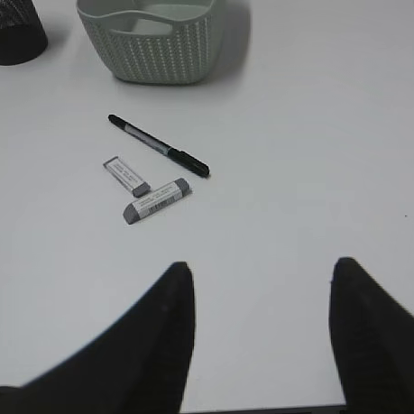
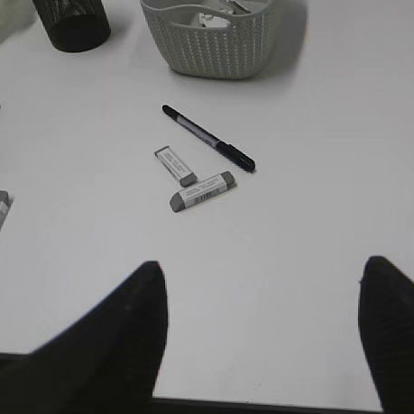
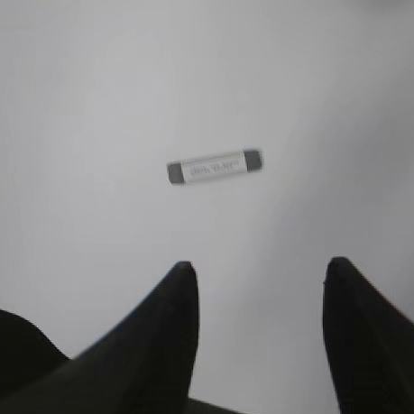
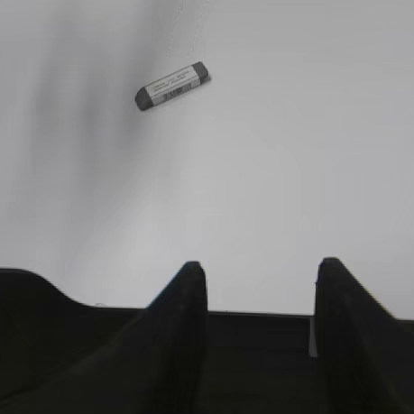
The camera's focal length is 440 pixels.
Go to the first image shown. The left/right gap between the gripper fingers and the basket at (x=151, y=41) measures 111 millimetres to the left.
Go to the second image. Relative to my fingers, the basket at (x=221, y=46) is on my left.
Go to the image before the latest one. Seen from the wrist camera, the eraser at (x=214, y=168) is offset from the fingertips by 31 millimetres to the left.
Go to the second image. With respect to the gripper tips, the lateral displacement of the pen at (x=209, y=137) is 52 millimetres to the left.
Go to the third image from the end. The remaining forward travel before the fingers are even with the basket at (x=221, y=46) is 412 millimetres.
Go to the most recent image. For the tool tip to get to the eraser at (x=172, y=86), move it 71 millimetres to the left, 7 millimetres up and 278 millimetres forward.
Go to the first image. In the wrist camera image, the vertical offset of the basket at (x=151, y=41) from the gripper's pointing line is 32 millimetres up.
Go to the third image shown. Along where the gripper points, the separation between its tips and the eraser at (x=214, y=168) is 187 millimetres.
